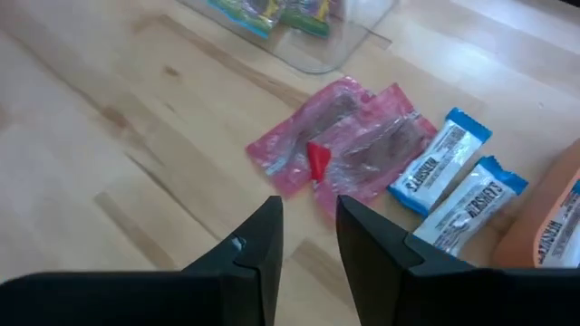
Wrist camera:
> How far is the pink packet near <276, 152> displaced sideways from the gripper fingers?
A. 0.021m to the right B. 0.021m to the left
B
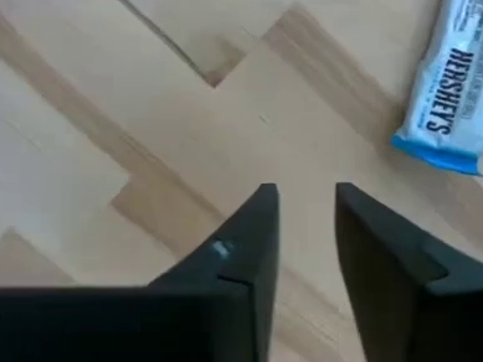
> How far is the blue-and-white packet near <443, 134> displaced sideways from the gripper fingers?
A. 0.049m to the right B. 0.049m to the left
A
